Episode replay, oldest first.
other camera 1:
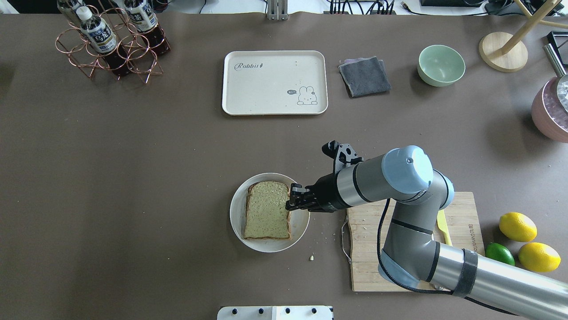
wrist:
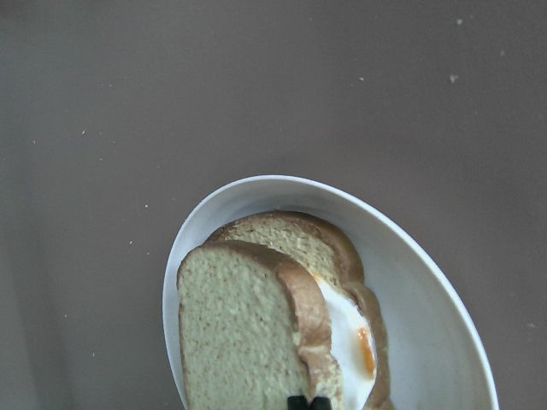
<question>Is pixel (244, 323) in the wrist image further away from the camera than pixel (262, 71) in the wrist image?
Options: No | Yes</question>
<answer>No</answer>
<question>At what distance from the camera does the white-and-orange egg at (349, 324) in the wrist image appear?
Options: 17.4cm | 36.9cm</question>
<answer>17.4cm</answer>
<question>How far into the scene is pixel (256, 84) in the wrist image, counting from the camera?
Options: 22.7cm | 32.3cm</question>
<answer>22.7cm</answer>
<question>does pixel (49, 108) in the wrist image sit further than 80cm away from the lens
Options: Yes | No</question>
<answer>No</answer>
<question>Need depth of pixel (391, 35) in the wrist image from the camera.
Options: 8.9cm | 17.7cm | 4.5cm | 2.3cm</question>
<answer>17.7cm</answer>
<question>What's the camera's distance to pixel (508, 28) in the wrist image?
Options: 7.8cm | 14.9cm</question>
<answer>14.9cm</answer>
